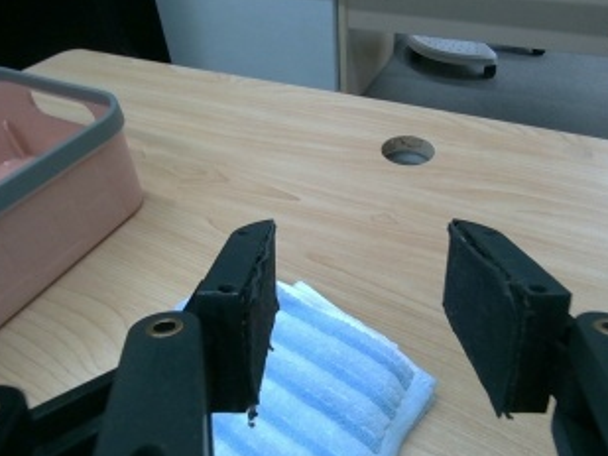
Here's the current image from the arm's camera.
What's the distance from my viewpoint to the surface at x=370, y=124, in feet? Number only. 1.4
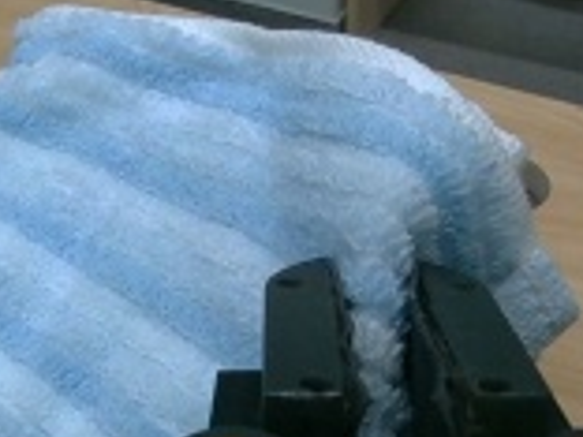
What's the distance from my viewpoint to the surface at x=162, y=364, in feet? Number only. 0.3
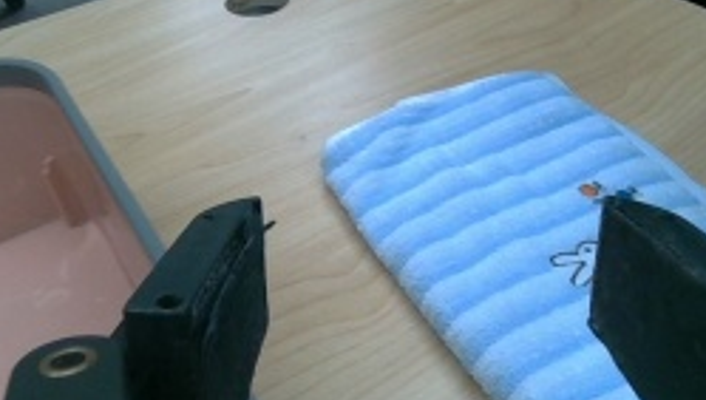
What's the distance from my viewpoint to the towel @ x=500, y=194, in feet? Number only. 1.0
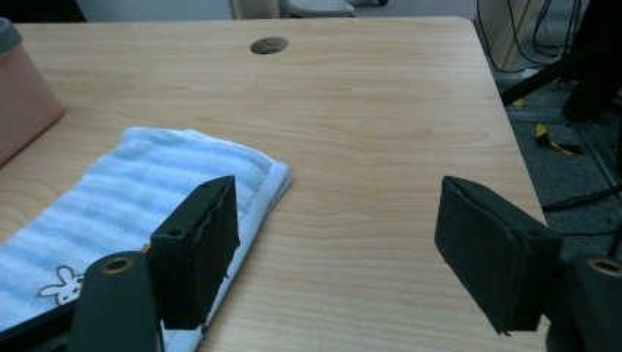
What's the distance from my viewpoint to the surface at x=225, y=257, in feet? Number only. 0.3
